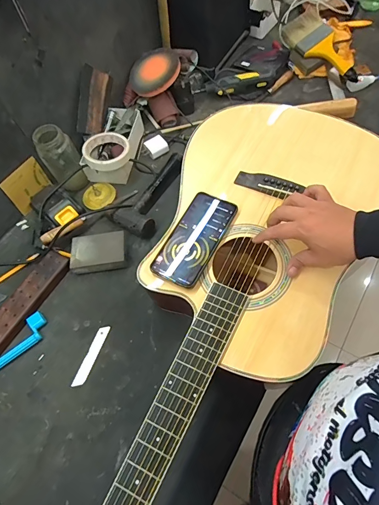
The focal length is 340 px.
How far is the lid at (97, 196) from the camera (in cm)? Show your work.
Opposite edges: (82, 196), (116, 196)
Physical span across the line of sight ≈ 7.3 cm
Apparent span = 116 − 82 = 34 px
Distance = focal length × physical span ÷ apparent span = 340 × 7.3 ÷ 34 = 73.0 cm
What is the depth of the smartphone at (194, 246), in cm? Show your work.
Opposite edges: (221, 199), (169, 280)
Physical span across the line of sight ≈ 15.2 cm
Apparent span = √((221 − 169)² + (280 − 199)²) = 96 px
Distance = focal length × physical span ÷ apparent span = 340 × 15.2 ÷ 96 = 53.8 cm
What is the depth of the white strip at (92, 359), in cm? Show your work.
Opposite edges: (106, 326), (76, 387)
Physical span across the line of sight ≈ 11.7 cm
Apparent span = √((106 − 76)² + (387 − 326)²) = 68 px
Distance = focal length × physical span ÷ apparent span = 340 × 11.7 ÷ 68 = 58.5 cm
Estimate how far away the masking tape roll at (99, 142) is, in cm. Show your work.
Opposite edges: (81, 151), (129, 151)
Physical span across the line of sight ≈ 9.9 cm
Apparent span = 129 − 81 = 48 px
Distance = focal length × physical span ÷ apparent span = 340 × 9.9 ÷ 48 = 70.1 cm
